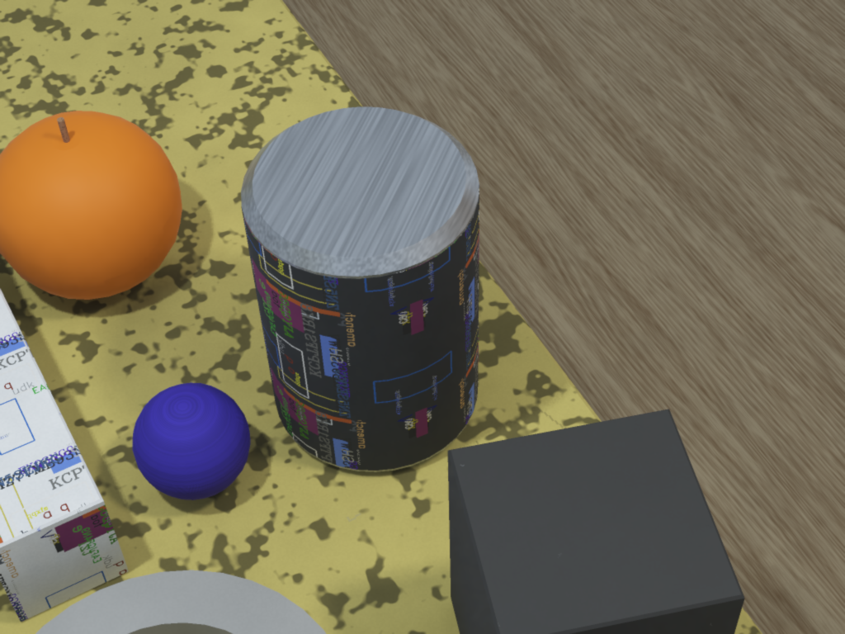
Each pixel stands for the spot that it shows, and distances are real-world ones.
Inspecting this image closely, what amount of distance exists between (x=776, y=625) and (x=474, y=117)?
0.668m

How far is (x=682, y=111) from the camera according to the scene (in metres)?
1.583

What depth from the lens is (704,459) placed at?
50.58 inches

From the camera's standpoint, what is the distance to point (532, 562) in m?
0.380

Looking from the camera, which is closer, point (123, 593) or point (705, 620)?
point (705, 620)

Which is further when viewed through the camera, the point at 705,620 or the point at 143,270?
the point at 143,270

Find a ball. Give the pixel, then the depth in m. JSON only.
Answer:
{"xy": [191, 441], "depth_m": 0.470}

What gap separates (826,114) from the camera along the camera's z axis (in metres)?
1.575

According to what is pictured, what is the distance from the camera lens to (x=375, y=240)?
1.391 ft

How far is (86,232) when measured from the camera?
1.681 ft

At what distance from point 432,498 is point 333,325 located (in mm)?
88

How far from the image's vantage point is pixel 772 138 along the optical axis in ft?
5.093

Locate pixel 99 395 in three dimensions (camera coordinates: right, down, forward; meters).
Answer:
(-0.119, 0.029, 0.528)

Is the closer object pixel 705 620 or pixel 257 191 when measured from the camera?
pixel 705 620

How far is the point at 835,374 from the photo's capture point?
1343mm

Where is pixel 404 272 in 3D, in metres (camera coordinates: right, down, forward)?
(-0.005, -0.013, 0.423)

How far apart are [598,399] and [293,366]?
890 millimetres

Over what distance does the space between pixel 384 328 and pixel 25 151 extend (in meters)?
0.167
